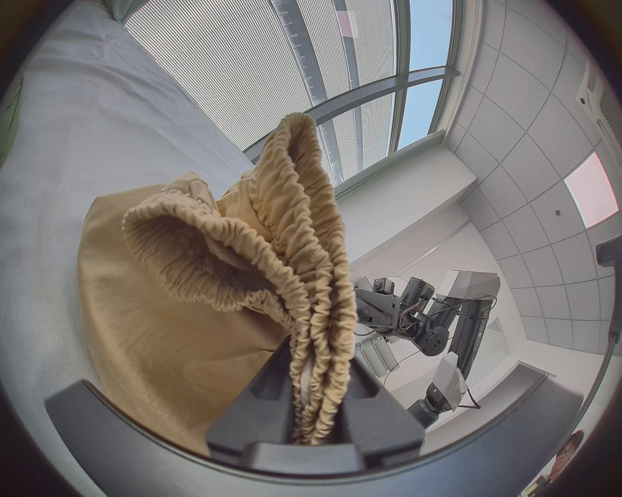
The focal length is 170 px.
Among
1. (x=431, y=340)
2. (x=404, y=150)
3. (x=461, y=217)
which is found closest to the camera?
(x=431, y=340)

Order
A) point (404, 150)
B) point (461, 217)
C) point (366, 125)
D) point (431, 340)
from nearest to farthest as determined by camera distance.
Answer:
1. point (431, 340)
2. point (366, 125)
3. point (404, 150)
4. point (461, 217)

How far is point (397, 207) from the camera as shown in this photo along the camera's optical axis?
186.1 cm

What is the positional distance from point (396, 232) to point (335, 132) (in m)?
1.275

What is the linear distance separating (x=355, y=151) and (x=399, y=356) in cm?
286.9

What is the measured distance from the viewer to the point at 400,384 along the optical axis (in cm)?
198.3

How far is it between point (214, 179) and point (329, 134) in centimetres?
128.9

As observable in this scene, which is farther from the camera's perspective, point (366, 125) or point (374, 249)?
point (374, 249)

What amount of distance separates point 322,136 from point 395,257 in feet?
6.383

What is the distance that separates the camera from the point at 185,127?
37.7 cm

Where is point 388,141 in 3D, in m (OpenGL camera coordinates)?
(0.974, 1.341, -1.745)

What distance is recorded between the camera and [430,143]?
5.890ft

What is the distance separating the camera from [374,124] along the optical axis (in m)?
1.411

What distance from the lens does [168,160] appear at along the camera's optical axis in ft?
0.836

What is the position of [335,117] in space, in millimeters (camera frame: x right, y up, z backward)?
(213, 1108, -1181)

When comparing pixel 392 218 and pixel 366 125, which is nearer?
pixel 366 125

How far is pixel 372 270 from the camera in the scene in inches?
94.80

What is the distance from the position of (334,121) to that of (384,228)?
4.158ft

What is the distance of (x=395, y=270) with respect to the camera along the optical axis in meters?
2.352

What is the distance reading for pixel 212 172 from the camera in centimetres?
43.4

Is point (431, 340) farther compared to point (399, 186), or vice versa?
point (399, 186)

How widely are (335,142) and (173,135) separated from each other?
146.2 centimetres

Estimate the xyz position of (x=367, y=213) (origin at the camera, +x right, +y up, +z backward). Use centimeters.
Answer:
(68.2, 42.5, -193.6)
